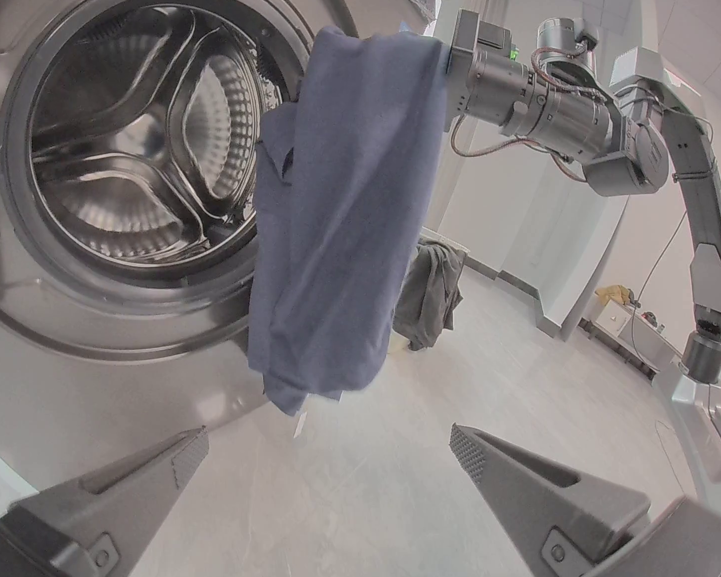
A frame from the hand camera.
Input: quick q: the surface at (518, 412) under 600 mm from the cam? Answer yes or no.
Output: no
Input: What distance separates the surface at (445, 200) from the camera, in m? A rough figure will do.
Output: 2.33
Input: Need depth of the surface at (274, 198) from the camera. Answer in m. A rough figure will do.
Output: 0.22
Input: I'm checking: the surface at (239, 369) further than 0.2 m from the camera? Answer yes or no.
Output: yes
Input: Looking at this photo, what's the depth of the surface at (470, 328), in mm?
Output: 1205
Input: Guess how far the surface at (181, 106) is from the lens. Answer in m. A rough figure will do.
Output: 0.33
